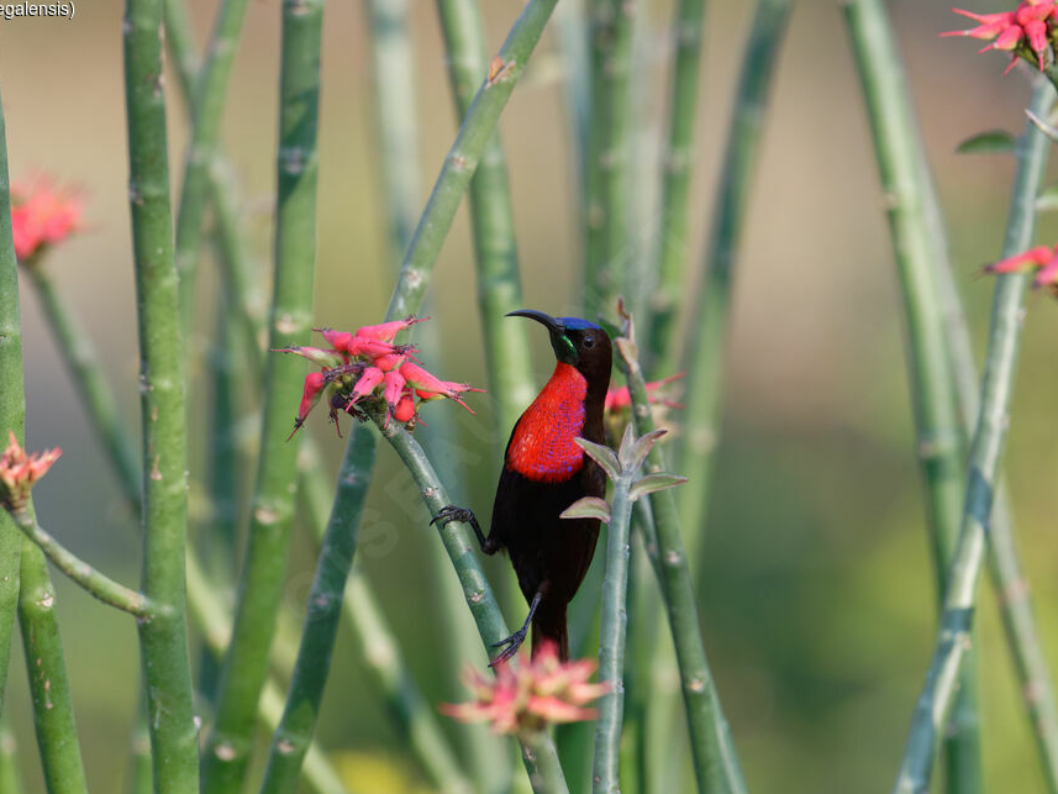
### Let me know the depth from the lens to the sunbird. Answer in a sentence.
The depth is 0.568 m.

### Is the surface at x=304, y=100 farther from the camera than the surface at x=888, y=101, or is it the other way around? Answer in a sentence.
The surface at x=888, y=101 is deeper.

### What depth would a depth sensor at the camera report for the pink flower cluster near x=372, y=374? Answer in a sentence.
It's roughly 0.516 m from the lens.

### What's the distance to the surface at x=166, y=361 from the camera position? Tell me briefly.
Roughly 0.630 m.

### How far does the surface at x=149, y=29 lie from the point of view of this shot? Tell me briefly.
Around 0.628 m.

